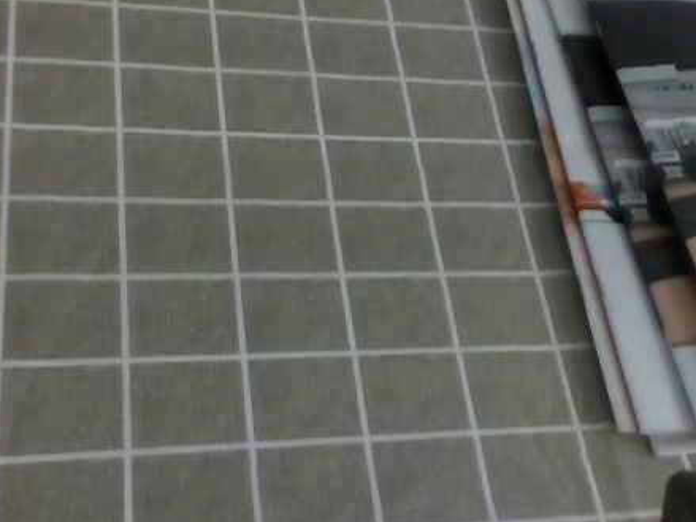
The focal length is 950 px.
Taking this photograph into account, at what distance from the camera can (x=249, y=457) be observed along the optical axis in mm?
400

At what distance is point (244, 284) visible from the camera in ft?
1.47

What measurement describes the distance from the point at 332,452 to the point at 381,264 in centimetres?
10.4

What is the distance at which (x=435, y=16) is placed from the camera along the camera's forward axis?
22.63 inches

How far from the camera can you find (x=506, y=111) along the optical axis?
1.784 ft

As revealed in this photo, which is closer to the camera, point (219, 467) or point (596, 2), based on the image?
point (219, 467)

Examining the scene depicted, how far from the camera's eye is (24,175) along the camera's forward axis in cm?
45.6

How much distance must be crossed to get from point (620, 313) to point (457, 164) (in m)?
0.12

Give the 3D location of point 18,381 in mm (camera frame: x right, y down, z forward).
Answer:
(-137, 50, 400)

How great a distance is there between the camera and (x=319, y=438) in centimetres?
41.1

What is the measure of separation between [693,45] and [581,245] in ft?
0.51

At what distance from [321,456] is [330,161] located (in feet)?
0.54

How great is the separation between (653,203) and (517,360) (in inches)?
4.67

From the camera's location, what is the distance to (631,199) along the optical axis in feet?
1.64

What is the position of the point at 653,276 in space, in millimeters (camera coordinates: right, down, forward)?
(152, 8, 475)

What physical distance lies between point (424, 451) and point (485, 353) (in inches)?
2.44

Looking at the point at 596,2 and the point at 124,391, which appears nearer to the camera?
the point at 124,391

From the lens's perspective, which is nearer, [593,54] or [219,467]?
[219,467]

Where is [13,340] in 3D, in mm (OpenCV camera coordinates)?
(-142, 34, 409)

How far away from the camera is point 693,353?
45.9 centimetres

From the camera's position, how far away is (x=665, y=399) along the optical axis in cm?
44.5
